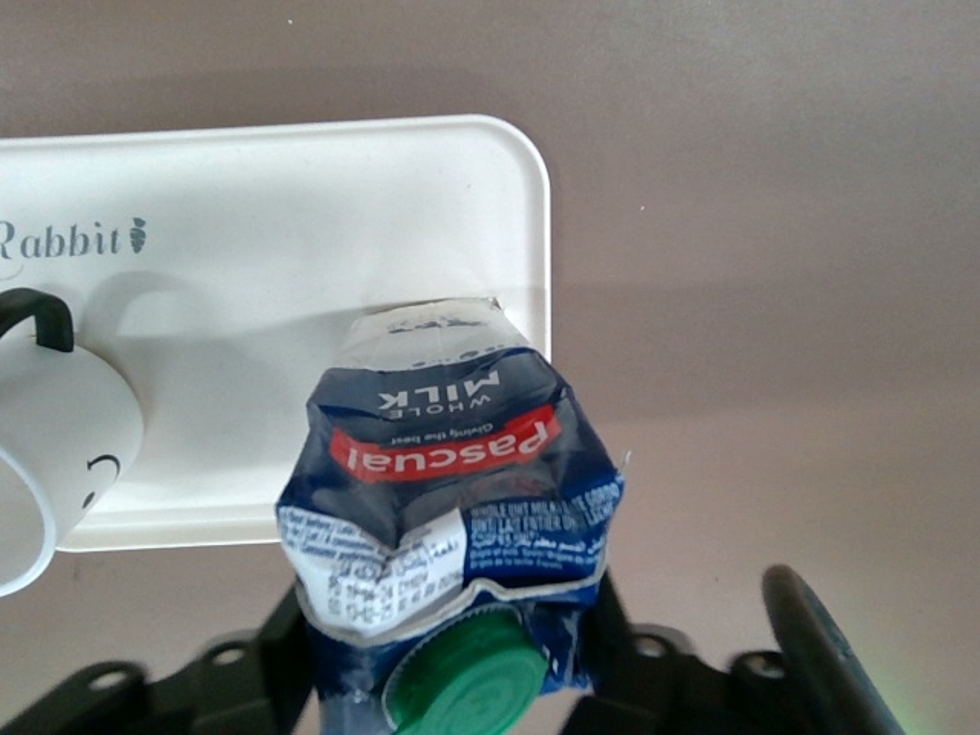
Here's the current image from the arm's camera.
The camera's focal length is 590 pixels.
Vertical misalignment, gripper frame, to the milk: how much and which way? Roughly is fine.
up by 0.04 m

